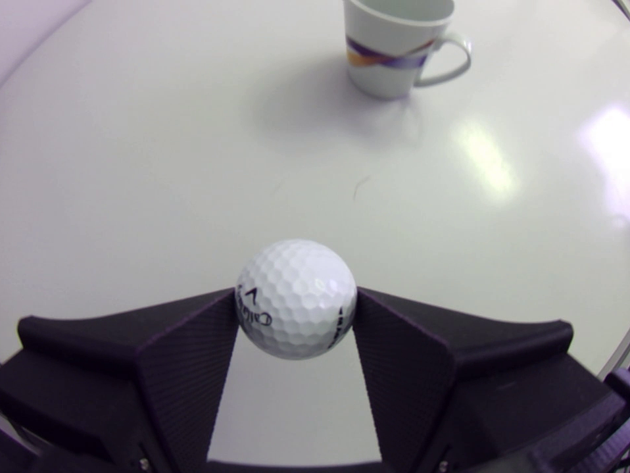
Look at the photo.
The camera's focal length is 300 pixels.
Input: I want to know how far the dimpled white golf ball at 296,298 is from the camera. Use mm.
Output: 107 mm
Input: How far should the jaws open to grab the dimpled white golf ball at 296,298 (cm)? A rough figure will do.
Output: 5 cm
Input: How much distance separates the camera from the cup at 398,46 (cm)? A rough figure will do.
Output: 16 cm
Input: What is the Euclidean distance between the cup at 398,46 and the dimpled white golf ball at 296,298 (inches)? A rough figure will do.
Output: 7 in
